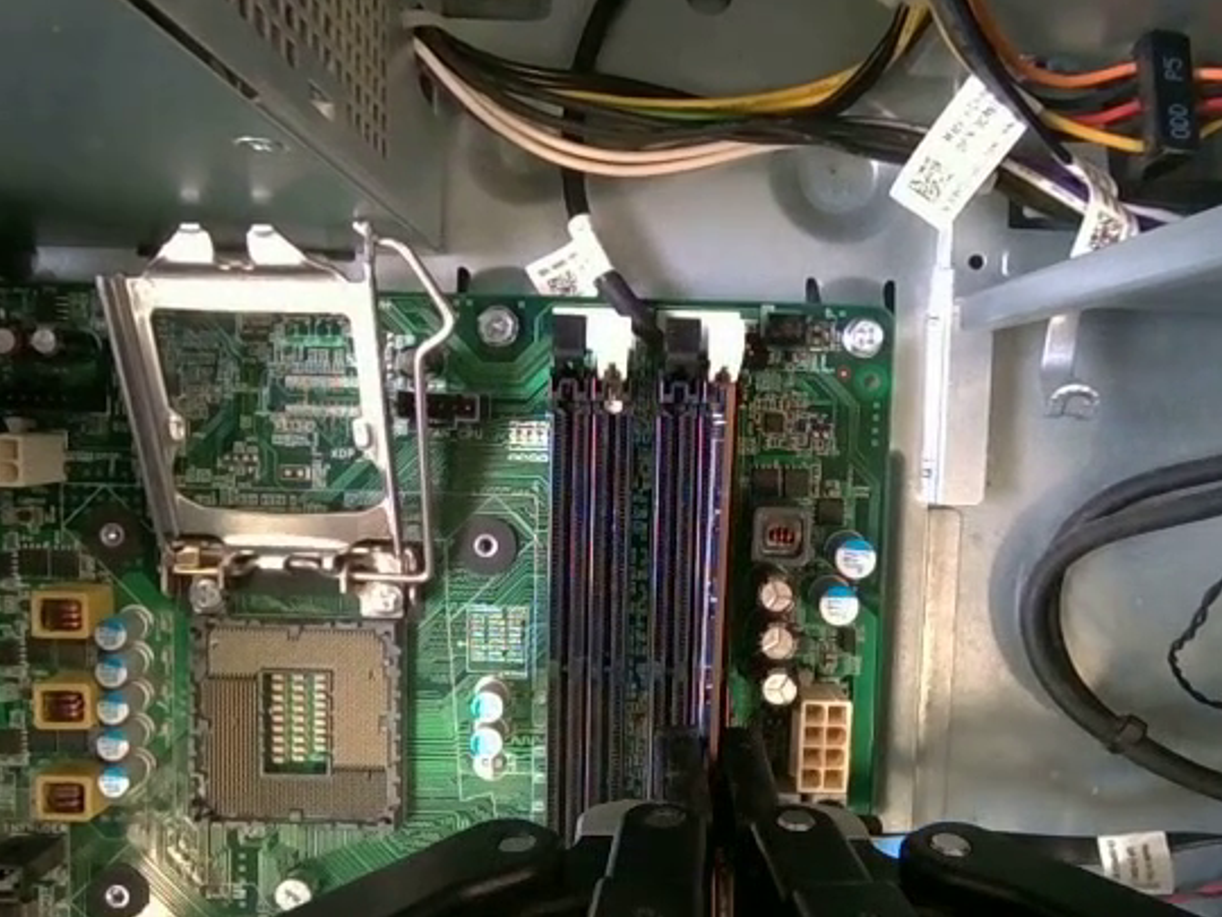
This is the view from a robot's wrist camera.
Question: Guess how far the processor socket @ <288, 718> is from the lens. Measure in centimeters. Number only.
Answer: 18.1

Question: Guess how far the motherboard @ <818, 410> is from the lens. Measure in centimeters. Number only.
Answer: 17.9

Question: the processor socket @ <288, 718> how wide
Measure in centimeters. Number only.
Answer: 4.0

